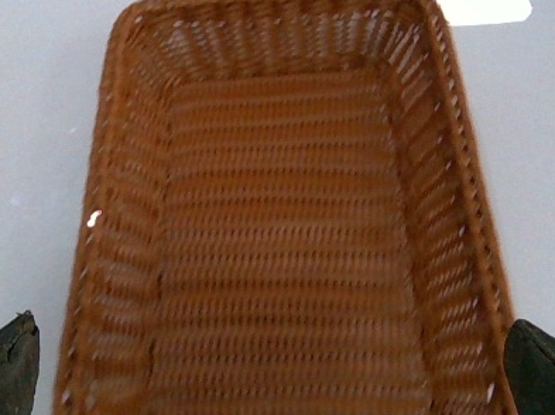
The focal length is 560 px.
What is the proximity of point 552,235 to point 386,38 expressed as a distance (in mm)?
191

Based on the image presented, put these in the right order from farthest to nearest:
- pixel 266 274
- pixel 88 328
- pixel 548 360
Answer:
pixel 266 274, pixel 88 328, pixel 548 360

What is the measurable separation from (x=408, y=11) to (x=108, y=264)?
28.7 cm

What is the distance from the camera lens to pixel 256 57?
0.457 m

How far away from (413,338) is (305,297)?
0.234ft

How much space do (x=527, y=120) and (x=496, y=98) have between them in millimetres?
30

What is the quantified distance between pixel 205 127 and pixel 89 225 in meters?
0.139

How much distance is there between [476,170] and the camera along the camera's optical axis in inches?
13.98

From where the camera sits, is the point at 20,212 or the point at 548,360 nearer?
the point at 548,360

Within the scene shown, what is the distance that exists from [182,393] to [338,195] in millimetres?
176

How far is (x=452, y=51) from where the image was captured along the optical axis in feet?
1.319

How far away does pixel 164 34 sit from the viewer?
434mm

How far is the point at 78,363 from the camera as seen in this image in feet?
0.981

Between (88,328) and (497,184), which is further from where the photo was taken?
(497,184)

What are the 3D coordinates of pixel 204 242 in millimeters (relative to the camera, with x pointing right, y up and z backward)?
(-52, -24, -393)

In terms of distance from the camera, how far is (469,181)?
35.4cm

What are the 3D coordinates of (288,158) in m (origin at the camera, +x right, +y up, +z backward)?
(0.008, 0.037, -0.430)

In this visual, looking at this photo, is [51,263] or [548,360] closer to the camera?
[548,360]

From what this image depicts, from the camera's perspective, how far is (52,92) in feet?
1.508

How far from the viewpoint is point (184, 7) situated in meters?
0.422

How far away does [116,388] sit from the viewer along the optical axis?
321mm

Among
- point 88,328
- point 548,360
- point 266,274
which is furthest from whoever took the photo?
point 266,274

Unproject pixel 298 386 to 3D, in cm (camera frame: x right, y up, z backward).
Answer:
(1.2, -10.9, -34.4)
